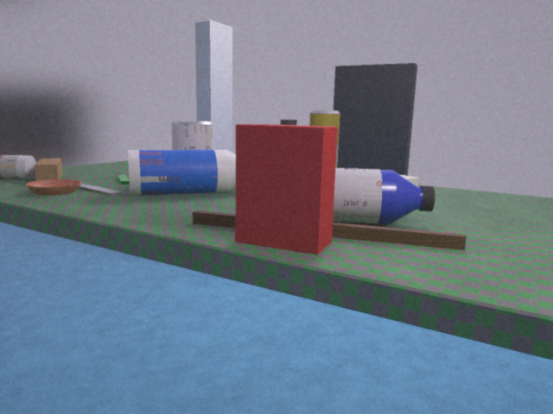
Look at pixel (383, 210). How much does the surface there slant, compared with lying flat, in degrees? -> about 70 deg
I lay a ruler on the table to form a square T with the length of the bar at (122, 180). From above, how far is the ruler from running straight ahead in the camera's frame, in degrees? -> about 67 deg
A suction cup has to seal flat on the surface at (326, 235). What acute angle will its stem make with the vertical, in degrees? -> about 90 deg
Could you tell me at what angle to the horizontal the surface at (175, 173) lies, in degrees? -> about 87 deg
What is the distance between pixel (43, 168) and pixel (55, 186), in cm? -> about 12.9 cm
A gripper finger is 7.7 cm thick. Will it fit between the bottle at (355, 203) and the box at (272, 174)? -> no
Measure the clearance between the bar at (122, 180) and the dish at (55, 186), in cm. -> about 7.1 cm
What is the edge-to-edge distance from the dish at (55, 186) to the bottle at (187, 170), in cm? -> about 7.3 cm
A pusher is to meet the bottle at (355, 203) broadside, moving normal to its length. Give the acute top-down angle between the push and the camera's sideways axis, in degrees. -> about 84 deg
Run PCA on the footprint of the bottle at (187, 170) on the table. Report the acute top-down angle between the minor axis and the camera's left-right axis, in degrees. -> about 71 deg
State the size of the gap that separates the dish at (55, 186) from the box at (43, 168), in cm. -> about 5.1 cm
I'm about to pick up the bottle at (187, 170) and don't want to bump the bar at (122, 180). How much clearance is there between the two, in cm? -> about 7.4 cm
